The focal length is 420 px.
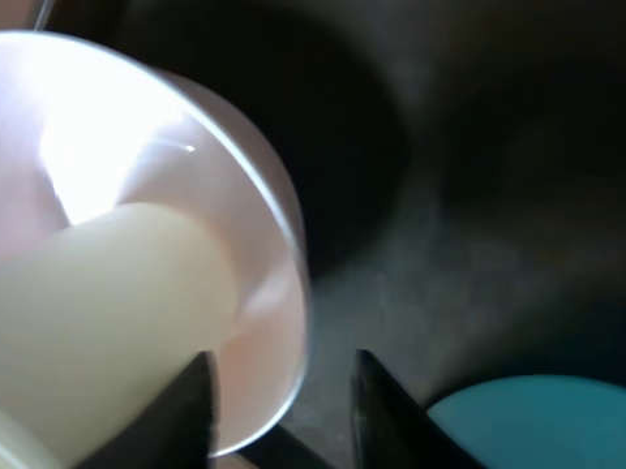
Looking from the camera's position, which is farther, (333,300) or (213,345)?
(333,300)

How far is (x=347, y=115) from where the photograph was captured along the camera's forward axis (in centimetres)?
11.7

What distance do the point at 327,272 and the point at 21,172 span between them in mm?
104

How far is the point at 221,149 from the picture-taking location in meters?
0.12

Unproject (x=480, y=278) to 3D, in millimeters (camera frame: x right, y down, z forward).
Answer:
(50, 13, 131)

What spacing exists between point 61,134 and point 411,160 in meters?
0.11

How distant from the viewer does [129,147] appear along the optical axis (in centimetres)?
13.0

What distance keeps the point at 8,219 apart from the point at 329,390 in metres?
0.13

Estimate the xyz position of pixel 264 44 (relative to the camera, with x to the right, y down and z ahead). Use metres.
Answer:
(-0.013, -0.051, 0.112)

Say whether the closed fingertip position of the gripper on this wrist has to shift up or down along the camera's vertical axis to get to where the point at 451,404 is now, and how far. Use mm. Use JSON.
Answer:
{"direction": "down", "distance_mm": 23}

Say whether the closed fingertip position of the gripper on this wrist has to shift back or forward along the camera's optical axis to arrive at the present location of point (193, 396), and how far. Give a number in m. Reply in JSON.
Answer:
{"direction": "back", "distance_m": 0.023}

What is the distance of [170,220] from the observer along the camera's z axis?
131 mm

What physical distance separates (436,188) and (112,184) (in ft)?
0.34

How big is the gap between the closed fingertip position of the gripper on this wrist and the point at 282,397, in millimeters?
13

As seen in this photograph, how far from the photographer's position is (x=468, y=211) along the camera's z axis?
0.12m

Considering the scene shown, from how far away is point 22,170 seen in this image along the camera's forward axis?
0.13 metres

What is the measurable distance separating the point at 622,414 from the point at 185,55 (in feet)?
0.53

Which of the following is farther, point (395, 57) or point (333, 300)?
point (333, 300)

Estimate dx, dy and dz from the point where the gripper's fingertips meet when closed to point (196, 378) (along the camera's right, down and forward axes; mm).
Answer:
(-14, -8, -17)

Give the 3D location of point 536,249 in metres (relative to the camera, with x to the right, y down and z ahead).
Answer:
(0.063, 0.004, 0.125)

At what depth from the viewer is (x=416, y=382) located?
0.15m

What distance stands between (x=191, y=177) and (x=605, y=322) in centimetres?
13.2

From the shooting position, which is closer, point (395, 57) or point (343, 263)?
point (395, 57)

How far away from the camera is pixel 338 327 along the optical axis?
148mm

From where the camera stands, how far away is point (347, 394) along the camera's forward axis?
16.1cm
